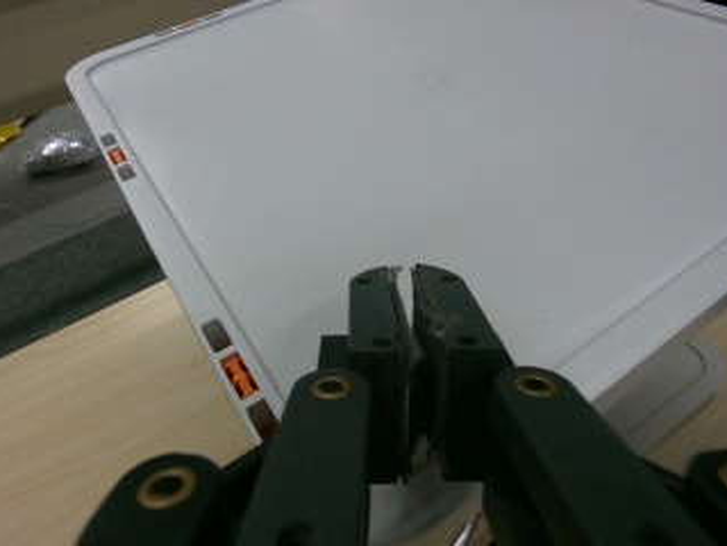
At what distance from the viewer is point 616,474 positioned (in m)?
0.054

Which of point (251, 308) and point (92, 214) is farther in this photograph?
point (92, 214)

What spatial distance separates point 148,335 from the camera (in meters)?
0.334

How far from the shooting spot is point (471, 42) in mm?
217

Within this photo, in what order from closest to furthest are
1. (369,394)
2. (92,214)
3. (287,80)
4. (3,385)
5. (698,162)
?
(369,394), (698,162), (287,80), (3,385), (92,214)

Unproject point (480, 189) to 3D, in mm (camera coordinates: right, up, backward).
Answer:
(36, 25, -151)

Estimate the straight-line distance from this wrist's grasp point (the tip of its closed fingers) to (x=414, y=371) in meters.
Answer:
0.031

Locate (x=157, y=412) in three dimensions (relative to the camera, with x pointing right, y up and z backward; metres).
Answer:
(-0.123, -0.084, -0.294)

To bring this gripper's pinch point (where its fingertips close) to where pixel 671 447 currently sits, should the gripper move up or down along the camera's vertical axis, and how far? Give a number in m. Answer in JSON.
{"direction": "down", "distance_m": 0.081}

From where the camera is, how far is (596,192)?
144 mm

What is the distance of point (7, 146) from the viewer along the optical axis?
1809mm

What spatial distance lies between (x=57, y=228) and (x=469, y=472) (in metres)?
1.652

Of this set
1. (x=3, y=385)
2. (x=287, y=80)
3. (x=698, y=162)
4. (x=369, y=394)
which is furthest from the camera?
(x=3, y=385)

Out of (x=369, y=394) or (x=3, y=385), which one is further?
(x=3, y=385)

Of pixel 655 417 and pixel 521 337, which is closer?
pixel 521 337

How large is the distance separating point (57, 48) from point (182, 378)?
1.247 meters

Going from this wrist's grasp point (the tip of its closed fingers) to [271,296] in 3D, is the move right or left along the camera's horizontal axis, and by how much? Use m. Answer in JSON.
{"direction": "left", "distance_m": 0.034}

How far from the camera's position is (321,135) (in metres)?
0.181

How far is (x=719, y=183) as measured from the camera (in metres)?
0.139

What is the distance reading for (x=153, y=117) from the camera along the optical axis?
0.660 feet

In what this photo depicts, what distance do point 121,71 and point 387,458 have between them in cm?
23.1

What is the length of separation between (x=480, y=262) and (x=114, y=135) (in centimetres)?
15.1

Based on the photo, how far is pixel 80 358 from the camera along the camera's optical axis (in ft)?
1.071

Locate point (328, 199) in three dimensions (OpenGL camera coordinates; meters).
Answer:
(-0.011, 0.023, -0.157)

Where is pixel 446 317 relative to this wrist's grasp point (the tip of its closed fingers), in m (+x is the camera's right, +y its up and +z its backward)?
(0.005, 0.000, 0.030)

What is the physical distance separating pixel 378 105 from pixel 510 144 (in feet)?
0.180

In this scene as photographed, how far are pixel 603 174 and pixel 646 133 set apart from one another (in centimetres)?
2.7
